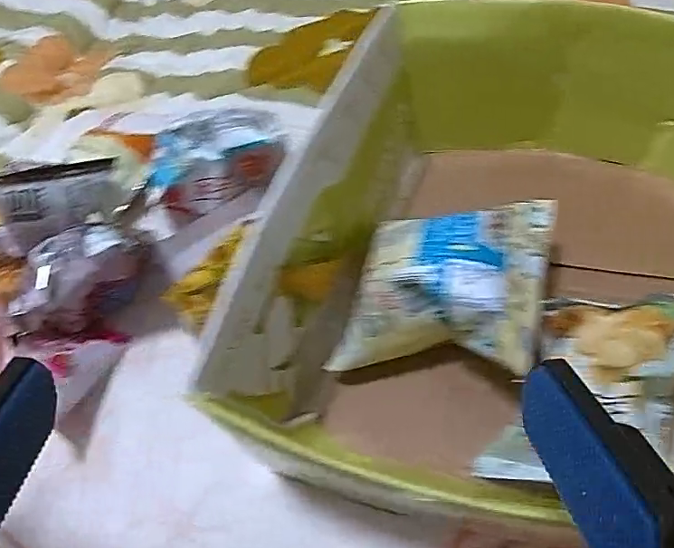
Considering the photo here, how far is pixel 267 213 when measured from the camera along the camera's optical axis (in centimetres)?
25.8

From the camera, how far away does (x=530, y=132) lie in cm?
38.5

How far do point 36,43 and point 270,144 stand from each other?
3.006 ft

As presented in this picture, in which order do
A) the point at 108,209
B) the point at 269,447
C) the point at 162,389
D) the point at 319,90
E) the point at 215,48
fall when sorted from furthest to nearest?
1. the point at 215,48
2. the point at 319,90
3. the point at 108,209
4. the point at 162,389
5. the point at 269,447

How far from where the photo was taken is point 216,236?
0.379m

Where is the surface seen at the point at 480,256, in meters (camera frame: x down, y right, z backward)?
(-0.008, 0.072, -0.272)

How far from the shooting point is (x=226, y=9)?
3.211ft

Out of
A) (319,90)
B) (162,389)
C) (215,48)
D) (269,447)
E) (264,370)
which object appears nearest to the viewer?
(269,447)

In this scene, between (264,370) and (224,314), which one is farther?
(264,370)

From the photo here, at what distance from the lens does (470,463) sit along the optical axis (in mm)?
279

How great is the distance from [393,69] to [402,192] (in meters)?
0.086

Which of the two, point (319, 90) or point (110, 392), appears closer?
point (110, 392)

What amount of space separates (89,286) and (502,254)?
25.6cm

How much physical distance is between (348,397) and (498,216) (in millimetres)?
131

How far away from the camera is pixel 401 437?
0.973 feet

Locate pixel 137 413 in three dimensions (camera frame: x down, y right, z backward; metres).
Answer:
(0.097, -0.131, -0.351)

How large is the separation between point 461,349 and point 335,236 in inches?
3.89

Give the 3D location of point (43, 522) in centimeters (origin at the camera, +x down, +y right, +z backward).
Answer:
(17.5, -19.1, -31.3)

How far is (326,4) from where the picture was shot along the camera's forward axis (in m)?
0.915

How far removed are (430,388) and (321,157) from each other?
0.466 ft

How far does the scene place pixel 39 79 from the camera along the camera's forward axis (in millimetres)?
923

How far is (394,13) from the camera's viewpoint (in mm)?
344
